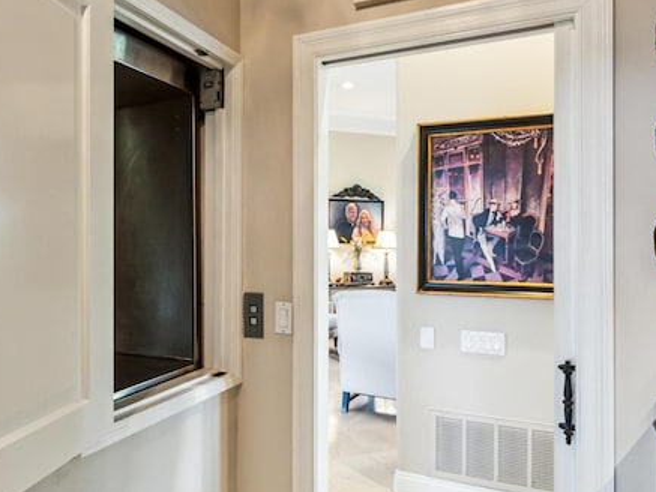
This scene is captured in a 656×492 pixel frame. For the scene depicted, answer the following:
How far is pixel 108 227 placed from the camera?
3.55ft

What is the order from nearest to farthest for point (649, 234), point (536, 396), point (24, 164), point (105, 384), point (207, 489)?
point (24, 164) → point (105, 384) → point (649, 234) → point (207, 489) → point (536, 396)

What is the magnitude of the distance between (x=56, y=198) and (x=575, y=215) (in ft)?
4.43

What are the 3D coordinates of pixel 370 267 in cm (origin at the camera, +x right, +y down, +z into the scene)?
(62, 33, 778)

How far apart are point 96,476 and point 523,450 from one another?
2282mm

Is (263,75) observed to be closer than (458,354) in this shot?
Yes

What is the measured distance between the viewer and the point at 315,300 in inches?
70.2

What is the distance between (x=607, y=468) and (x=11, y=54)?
5.68 feet

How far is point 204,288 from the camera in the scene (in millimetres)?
1829

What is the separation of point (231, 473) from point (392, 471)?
68.5 inches

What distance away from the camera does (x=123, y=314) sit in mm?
1678

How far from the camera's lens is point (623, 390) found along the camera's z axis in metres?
1.47

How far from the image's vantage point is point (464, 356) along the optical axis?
2868mm

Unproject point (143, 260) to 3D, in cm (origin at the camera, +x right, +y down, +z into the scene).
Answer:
(-63, 5, 168)

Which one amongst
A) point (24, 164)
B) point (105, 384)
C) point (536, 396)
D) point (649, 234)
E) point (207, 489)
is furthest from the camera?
point (536, 396)

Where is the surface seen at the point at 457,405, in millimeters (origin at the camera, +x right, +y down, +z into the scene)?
(709, 888, 2884)

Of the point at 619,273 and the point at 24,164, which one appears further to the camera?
the point at 619,273

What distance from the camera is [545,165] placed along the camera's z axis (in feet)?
8.93

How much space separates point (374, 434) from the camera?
155 inches

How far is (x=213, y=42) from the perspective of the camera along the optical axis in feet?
5.57

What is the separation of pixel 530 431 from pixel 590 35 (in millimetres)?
2054

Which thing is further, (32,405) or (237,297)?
(237,297)

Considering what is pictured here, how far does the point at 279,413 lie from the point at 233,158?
37.1 inches
